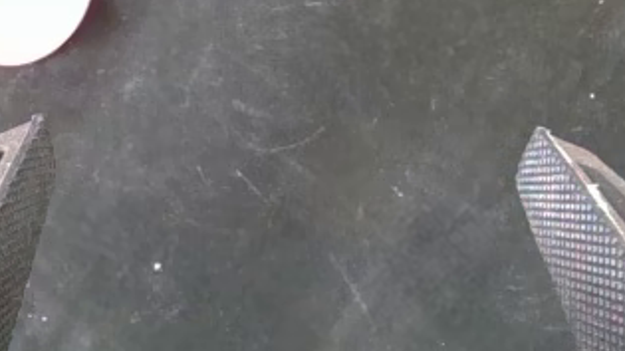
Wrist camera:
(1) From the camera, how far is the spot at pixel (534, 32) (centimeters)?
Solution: 24.7 centimeters from the camera.
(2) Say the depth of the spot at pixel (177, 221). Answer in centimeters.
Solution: I'd say 27.2 centimeters.
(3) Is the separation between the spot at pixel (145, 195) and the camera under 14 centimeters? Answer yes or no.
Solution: no
